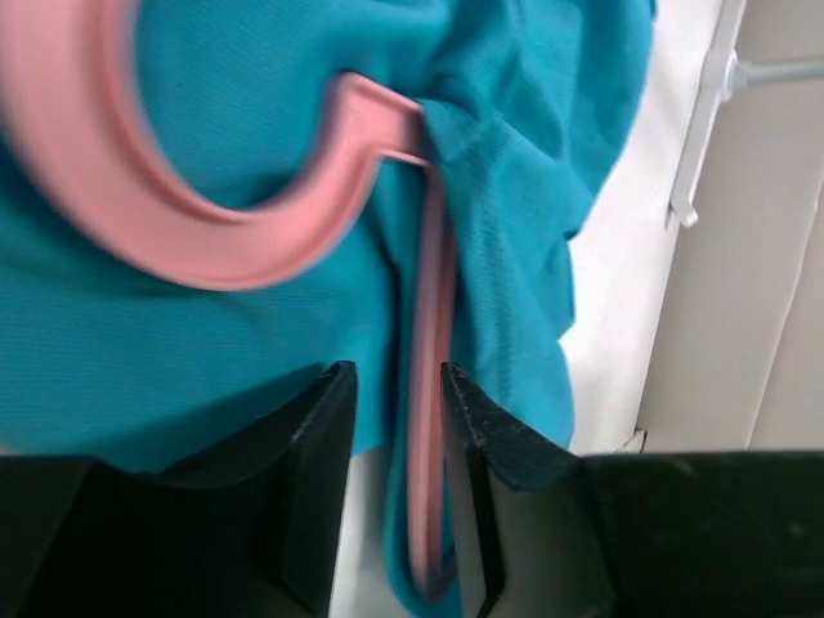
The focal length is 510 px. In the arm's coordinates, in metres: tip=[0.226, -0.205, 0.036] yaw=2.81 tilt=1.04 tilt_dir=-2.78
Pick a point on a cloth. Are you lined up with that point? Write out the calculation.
Cloth: pixel (130, 367)
Where the gripper would land if lowered straight down: (348, 356)
Offset right in the picture: about -0.064 m
Offset up in the picture: about 0.018 m, ignoring height (the point only appears below the landing spot because of the viewpoint)
Picture right, in the arm's axes = (cos(yaw), sin(yaw)) = (cos(2.81), sin(2.81)) = (-0.946, 0.326)
Picture up, in the arm's axes = (-sin(yaw), cos(yaw)) = (-0.326, -0.946)
Move = offset right * picture right + offset up * picture up = -0.064 * (-0.946, 0.326) + 0.018 * (-0.326, -0.946) = (0.055, -0.038) m
Target = tip + move = (0.226, -0.205) + (0.055, -0.038) = (0.281, -0.243) m
Distance to move = sqrt(0.055^2 + (-0.038)^2) = 0.067 m
Lined up (within 0.02 m)? 0.067 >= 0.02, so no
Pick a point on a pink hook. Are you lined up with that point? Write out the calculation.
Pink hook: pixel (75, 122)
Where the gripper would land if lowered straight down: (348, 356)
Offset right in the picture: about -0.071 m
Offset up in the picture: about 0.067 m
Picture right, in the arm's axes = (cos(yaw), sin(yaw)) = (cos(2.81), sin(2.81)) = (-0.946, 0.326)
Picture up, in the arm's axes = (-sin(yaw), cos(yaw)) = (-0.326, -0.946)
Move = offset right * picture right + offset up * picture up = -0.071 * (-0.946, 0.326) + 0.067 * (-0.326, -0.946) = (0.045, -0.087) m
Target = tip + move = (0.226, -0.205) + (0.045, -0.087) = (0.271, -0.292) m
Distance to move = sqrt(0.045^2 + (-0.087)^2) = 0.098 m
Lined up (within 0.02 m)? 0.098 >= 0.02, so no
